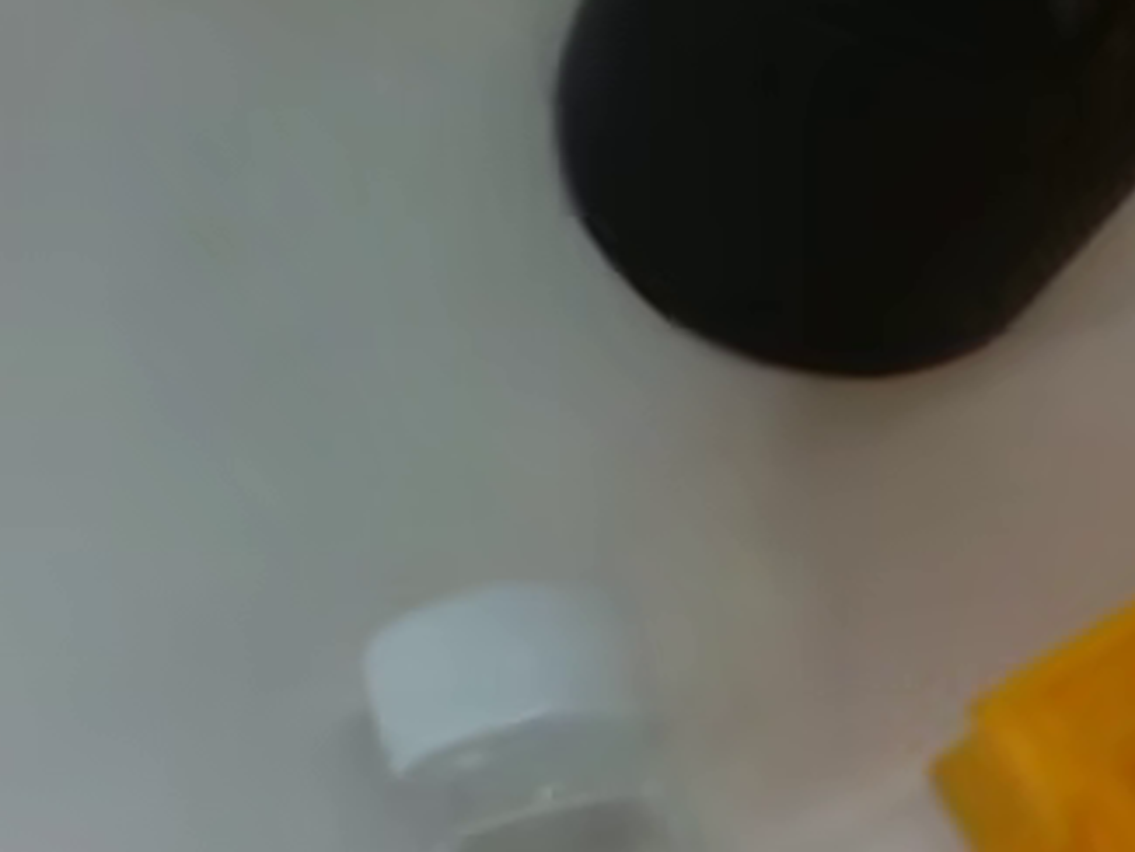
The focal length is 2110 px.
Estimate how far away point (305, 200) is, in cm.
30.0
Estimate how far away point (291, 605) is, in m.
0.28
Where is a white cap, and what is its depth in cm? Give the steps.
Location: (511, 654)
Edge pixels: (479, 588), (512, 727)
Apparent span = sqrt((512 - 479)^2 + (727 - 588)^2) = 143 px
Physical span: about 1.6 cm
Depth = focal length * physical span / apparent span = 2110 * 1.6 / 143 = 23.6 cm
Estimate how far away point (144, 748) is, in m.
0.27
